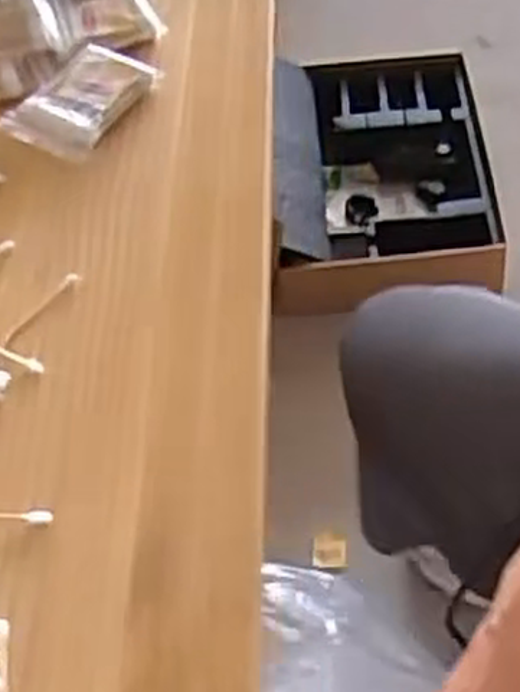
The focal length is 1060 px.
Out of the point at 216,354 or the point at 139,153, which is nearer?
the point at 216,354

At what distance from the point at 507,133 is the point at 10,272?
37.24 inches

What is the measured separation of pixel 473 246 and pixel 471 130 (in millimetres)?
181

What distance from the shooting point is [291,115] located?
1.337 metres

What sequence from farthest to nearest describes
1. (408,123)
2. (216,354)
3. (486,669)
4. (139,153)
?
(408,123) > (139,153) > (216,354) > (486,669)

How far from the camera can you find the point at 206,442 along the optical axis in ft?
1.835

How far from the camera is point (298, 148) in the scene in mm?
1320

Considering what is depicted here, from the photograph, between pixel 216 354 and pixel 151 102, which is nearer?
pixel 216 354

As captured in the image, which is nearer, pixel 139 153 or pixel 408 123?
pixel 139 153

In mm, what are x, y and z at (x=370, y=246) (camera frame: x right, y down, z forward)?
(128, -115, 1222)

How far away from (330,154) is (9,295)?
780 millimetres

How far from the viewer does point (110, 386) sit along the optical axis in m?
0.588

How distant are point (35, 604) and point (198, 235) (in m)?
0.237

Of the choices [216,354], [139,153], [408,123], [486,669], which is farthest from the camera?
[408,123]

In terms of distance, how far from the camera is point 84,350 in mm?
602

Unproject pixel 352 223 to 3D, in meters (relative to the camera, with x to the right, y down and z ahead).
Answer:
(0.114, -0.152, 1.310)

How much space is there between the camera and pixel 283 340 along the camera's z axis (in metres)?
1.234

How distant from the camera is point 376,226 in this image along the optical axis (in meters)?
1.234

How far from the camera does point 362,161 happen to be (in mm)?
1333

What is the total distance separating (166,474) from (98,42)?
0.349 metres

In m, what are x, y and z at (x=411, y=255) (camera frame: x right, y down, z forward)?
(0.170, -0.102, 1.186)

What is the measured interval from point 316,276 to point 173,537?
0.688m

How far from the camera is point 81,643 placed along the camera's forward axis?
502mm
